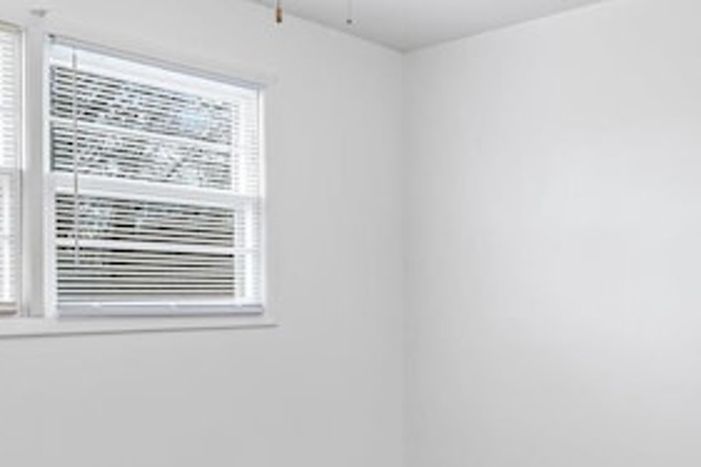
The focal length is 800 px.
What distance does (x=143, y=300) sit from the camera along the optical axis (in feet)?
10.5

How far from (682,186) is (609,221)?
1.11 ft

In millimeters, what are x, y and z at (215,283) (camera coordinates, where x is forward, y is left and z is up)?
(3475, 573, -223)

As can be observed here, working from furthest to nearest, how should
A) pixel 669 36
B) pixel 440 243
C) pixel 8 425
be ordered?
1. pixel 440 243
2. pixel 669 36
3. pixel 8 425

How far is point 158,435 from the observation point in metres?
3.16

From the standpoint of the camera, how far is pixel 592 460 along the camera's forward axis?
335 centimetres

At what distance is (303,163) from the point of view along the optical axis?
3.78m

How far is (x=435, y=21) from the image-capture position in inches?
149

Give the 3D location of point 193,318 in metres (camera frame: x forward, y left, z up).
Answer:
(3.32, 0.64, -0.36)

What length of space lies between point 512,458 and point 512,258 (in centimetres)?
94

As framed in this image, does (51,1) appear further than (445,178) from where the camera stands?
No

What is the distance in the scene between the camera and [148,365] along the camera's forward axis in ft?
10.4

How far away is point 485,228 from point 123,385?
1.81 m

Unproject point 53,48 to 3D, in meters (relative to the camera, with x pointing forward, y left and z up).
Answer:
(3.02, 1.06, 0.65)

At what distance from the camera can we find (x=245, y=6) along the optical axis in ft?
11.8

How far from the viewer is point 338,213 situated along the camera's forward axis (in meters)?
3.91

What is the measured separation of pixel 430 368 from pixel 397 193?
0.92 m

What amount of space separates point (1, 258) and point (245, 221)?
1.05 meters

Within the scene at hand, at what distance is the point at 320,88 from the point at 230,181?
675 mm

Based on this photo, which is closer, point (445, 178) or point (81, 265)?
point (81, 265)

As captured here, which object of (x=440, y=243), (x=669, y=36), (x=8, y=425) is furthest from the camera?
(x=440, y=243)

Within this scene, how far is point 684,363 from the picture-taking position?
309 cm

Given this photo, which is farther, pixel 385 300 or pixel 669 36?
pixel 385 300
